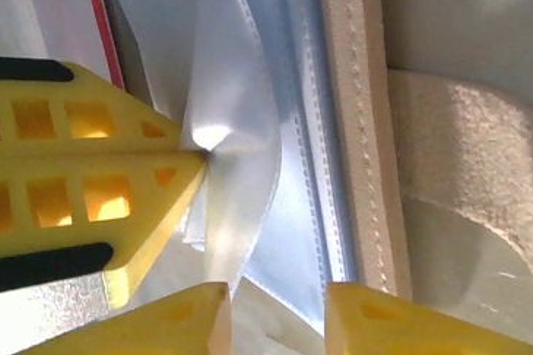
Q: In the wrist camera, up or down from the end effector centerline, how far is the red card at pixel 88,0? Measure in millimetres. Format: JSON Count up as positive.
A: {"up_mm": 26}
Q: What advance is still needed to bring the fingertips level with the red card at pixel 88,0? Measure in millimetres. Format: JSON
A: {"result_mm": 86}
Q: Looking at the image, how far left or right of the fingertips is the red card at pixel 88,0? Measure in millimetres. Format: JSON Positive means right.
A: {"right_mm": -52}
